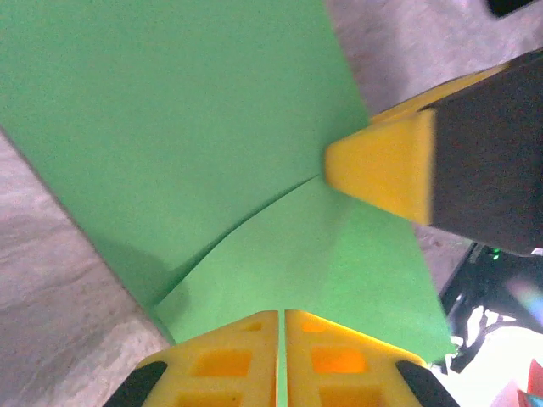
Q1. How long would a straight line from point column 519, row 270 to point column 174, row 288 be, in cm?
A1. 29.6 cm

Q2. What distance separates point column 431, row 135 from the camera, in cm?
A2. 9.5 cm

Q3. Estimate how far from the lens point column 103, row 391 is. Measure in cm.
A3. 9.5 cm

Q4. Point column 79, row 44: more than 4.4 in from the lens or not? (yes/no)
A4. No

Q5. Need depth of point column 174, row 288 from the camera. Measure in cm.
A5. 10.6 cm

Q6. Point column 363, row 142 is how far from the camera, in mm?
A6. 110 mm

